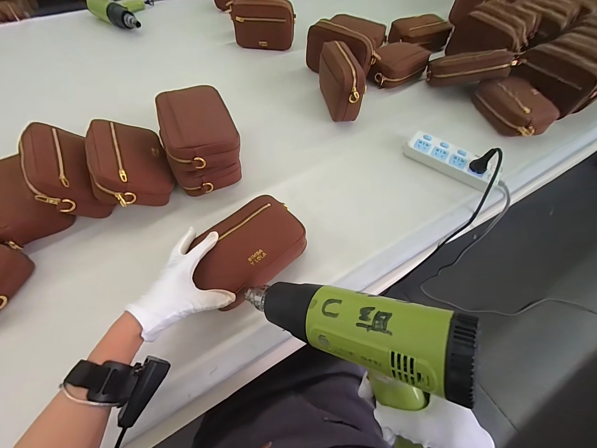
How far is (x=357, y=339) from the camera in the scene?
23.8 centimetres

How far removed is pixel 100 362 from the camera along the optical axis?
27.4 cm

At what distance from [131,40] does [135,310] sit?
93.0cm

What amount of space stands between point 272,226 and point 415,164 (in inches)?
14.67

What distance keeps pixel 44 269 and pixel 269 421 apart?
0.476 meters

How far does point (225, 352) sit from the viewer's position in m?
0.389

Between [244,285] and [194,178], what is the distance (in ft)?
0.783

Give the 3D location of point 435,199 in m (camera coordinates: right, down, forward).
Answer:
(0.283, -0.050, 0.532)

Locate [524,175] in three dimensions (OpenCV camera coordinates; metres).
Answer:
(0.529, -0.113, 0.604)

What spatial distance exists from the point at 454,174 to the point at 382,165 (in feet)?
0.487

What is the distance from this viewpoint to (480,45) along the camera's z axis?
72.4 centimetres

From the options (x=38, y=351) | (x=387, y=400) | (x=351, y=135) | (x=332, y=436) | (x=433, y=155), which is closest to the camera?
(x=387, y=400)

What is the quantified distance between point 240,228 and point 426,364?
31.4cm

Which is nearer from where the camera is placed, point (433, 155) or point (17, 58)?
point (433, 155)

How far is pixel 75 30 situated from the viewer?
87.2cm

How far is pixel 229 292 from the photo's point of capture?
37.8cm

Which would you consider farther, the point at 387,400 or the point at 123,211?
the point at 123,211

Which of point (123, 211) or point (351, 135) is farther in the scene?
point (351, 135)

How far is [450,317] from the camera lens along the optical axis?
0.214 meters

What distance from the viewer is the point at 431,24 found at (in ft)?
2.605

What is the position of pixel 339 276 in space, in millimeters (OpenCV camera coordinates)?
(73, 92, 453)

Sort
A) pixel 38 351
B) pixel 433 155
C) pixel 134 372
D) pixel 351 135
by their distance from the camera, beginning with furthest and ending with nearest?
1. pixel 351 135
2. pixel 433 155
3. pixel 38 351
4. pixel 134 372

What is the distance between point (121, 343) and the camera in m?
0.290
